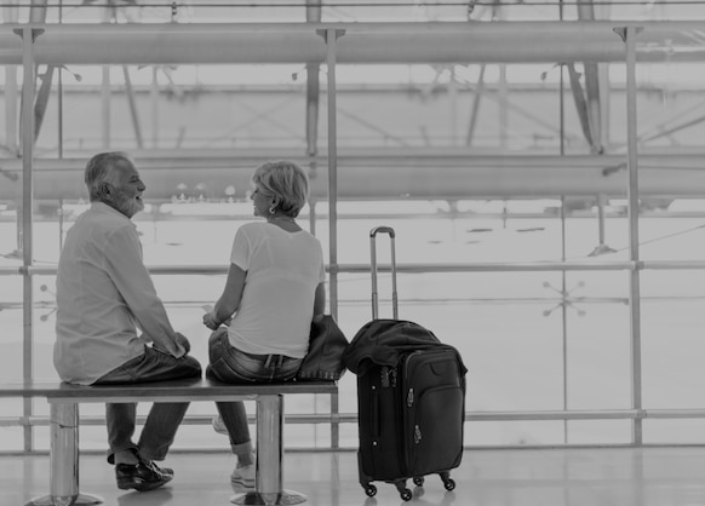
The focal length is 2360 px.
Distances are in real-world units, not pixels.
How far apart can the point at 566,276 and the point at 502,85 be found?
1073mm

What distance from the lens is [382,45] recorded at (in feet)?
37.2

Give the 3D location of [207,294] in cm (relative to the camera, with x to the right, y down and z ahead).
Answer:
(-71, 20, 1152)

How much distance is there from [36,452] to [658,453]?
2758mm

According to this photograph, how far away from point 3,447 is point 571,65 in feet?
12.5

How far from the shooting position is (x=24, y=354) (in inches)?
421

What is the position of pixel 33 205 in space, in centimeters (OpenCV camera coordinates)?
(-146, -22, 1084)

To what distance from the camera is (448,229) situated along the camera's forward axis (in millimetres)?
12086

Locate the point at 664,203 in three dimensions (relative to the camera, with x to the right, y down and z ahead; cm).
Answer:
(161, -25, 1218)

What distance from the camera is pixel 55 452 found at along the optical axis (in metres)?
7.91

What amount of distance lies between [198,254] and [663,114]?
2.66m

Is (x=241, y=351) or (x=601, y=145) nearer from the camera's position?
(x=241, y=351)

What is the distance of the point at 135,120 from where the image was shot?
12412 millimetres

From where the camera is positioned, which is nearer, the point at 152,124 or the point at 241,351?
the point at 241,351

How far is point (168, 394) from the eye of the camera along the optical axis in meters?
7.67

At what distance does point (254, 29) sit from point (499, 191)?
1.76 metres

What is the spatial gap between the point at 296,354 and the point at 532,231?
4475 millimetres

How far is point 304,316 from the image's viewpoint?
26.4 feet

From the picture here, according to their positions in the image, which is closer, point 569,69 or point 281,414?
point 281,414

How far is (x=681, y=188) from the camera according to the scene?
40.3ft

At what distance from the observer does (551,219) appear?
12.4 meters
